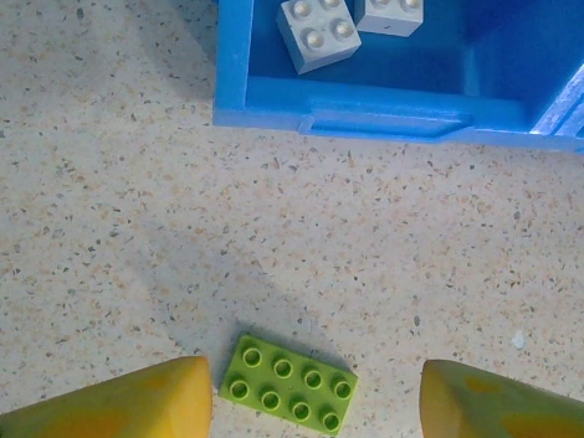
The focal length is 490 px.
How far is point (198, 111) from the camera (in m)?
0.245
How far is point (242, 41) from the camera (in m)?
0.171
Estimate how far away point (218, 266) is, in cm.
24.2
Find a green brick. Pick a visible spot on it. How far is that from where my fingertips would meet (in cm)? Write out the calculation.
Where the fingertips would meet: pixel (314, 385), depth ≈ 9.3 cm
Green brick: pixel (271, 379), depth ≈ 23.3 cm
Ahead = object depth − fingertip depth = 23.3 − 9.3 = 14.0 cm
Right of the fingertips ≈ -1.9 cm
Down from the fingertips ≈ 4.9 cm
Distance = √(ahead² + right² + down²) = √(14.0² + (-1.9)² + 4.9²) = 15.0 cm
